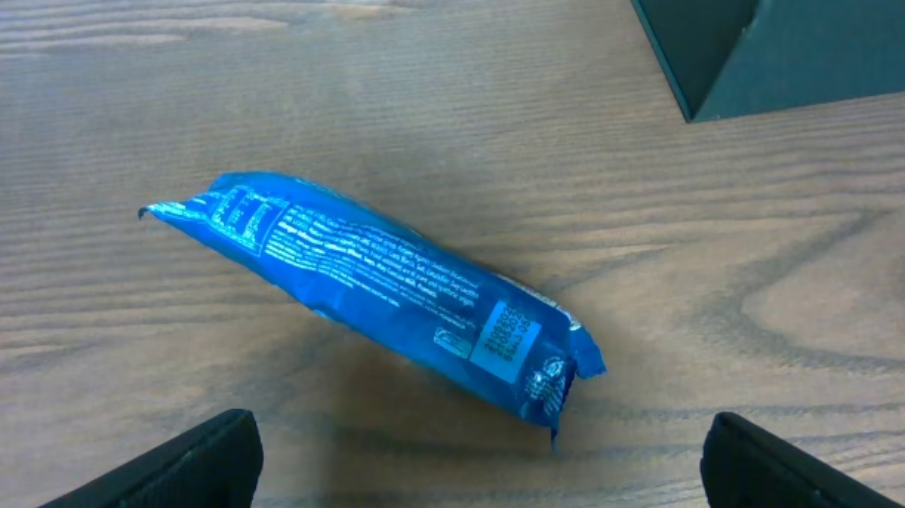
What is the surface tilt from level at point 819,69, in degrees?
Approx. 84 deg
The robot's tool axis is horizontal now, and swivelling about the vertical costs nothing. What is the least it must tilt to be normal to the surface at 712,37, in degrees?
Approx. 6 deg
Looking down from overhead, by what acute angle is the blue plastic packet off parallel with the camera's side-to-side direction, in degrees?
Approx. 28 deg
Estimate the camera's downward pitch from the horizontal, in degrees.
Approx. 64 deg
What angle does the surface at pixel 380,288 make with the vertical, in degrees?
Approx. 58 deg
